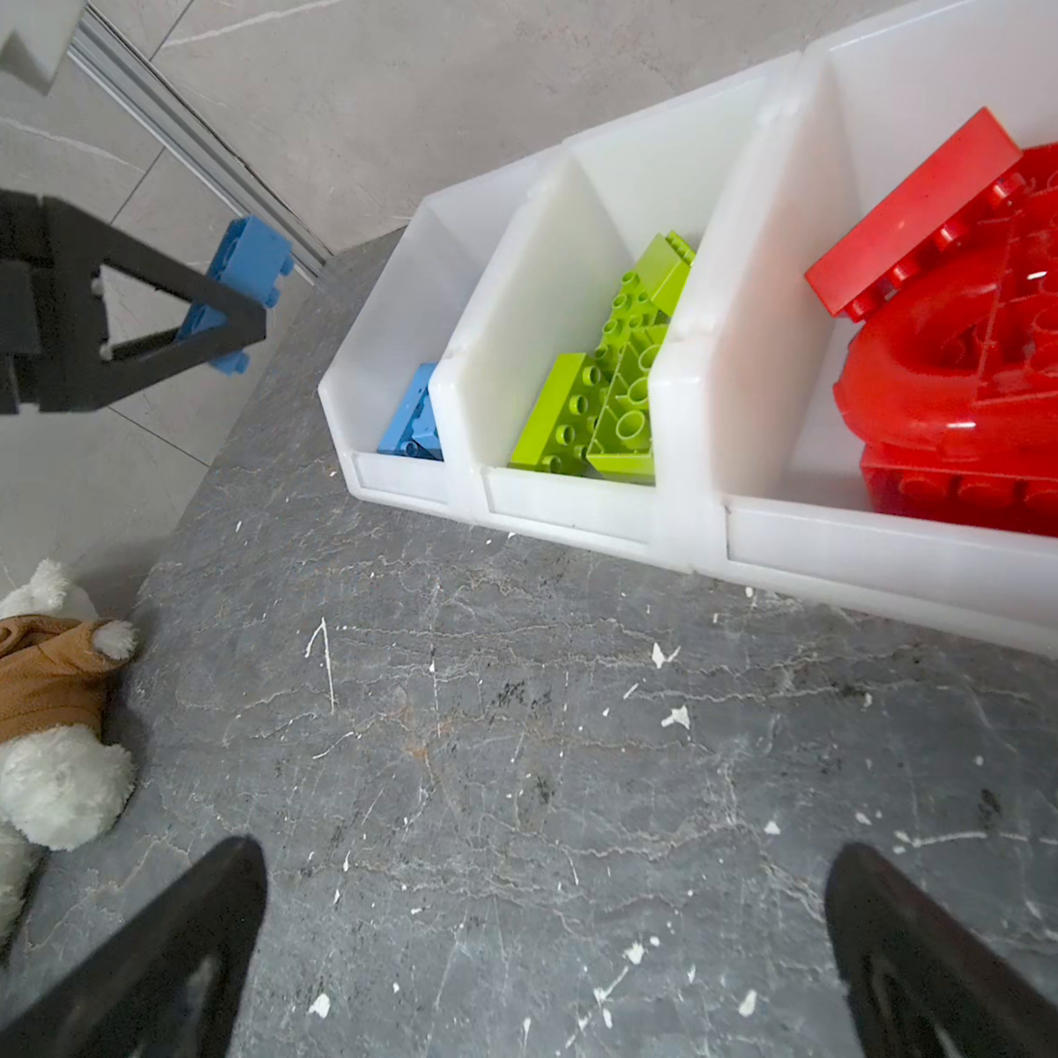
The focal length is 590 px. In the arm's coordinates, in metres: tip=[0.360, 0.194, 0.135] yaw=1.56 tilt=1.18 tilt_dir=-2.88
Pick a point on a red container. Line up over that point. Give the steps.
Red container: at (919, 549)
Going straight down, the gripper lands at: (765, 919)
Error right in the image: about 0.071 m
Error up in the image: about 0.073 m
Image right, in the arm's axes = (cos(yaw), sin(yaw)) = (cos(1.56), sin(1.56)) = (0.011, 1.000)
Image up, in the arm's axes = (-sin(yaw), cos(yaw)) = (-1.000, 0.011)
Move = error right * image right + error up * image up = 0.071 * (0.011, 1.000) + 0.073 * (-1.000, 0.011) = (-0.072, 0.072) m
Target = tip + move = (0.360, 0.194) + (-0.072, 0.072) = (0.288, 0.266) m
Distance to move = sqrt((-0.072)^2 + 0.072^2) = 0.102 m
Lined up before the move (within 0.02 m)? 0.102 >= 0.02, so no
